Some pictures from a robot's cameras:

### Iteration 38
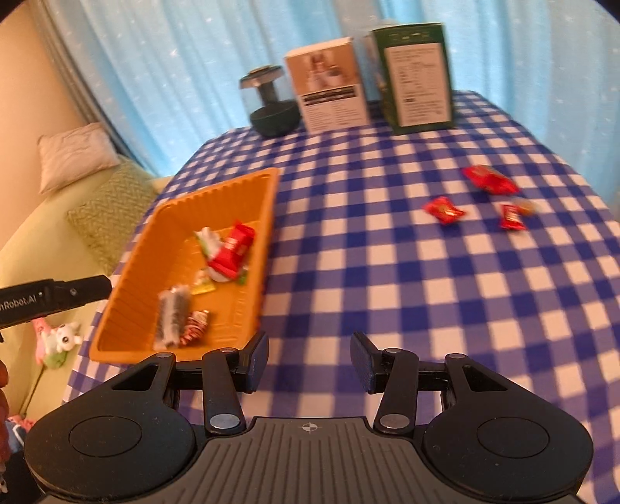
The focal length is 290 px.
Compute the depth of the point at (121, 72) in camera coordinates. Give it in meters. Close to 0.858 m.

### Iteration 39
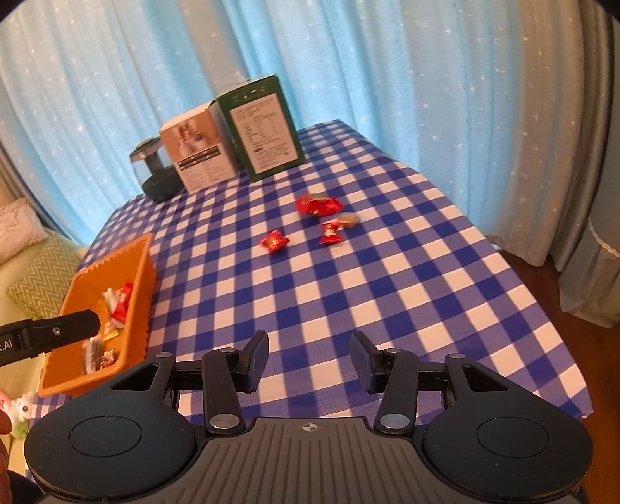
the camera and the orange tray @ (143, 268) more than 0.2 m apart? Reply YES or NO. YES
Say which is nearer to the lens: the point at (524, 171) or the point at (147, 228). The point at (147, 228) is nearer the lens.
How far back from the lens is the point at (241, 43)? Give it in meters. Close to 0.628 m.
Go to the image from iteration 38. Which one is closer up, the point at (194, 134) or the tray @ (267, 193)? It's the tray @ (267, 193).
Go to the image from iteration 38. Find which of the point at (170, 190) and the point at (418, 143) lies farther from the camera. Probably the point at (170, 190).
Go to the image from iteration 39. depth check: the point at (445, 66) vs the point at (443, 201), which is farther The more distant is the point at (445, 66).
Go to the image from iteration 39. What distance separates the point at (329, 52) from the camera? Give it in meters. Estimated at 0.633 m.
